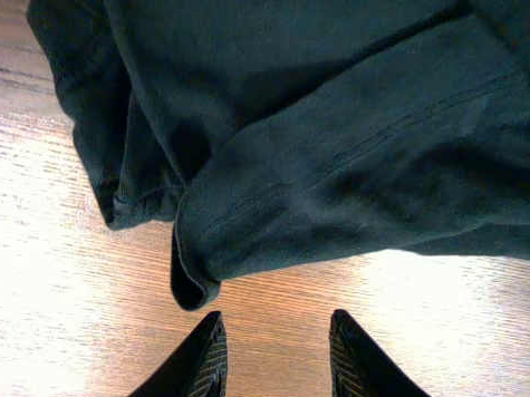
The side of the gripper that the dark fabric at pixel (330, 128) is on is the right.
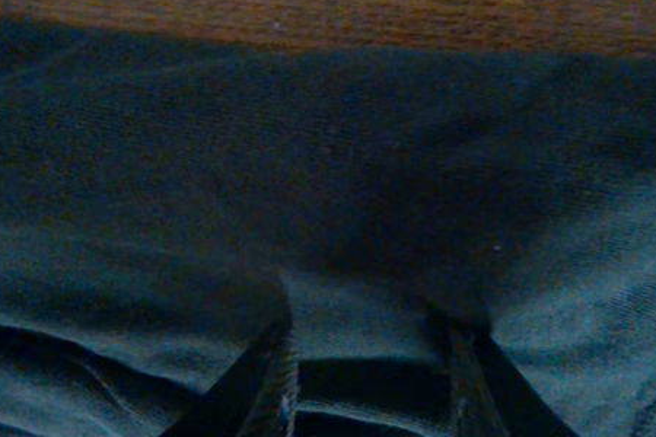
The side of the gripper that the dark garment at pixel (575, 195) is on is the right.
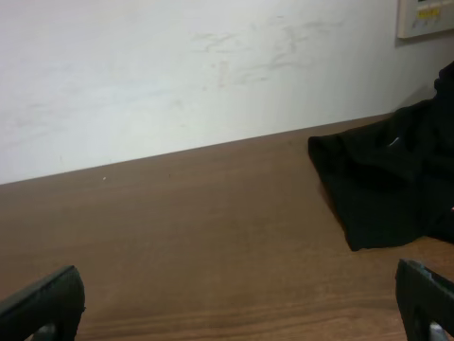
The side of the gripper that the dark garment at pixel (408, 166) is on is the right.
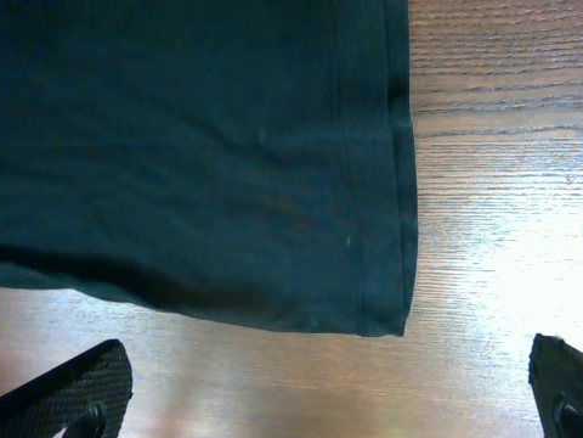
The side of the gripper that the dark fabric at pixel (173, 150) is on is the left.
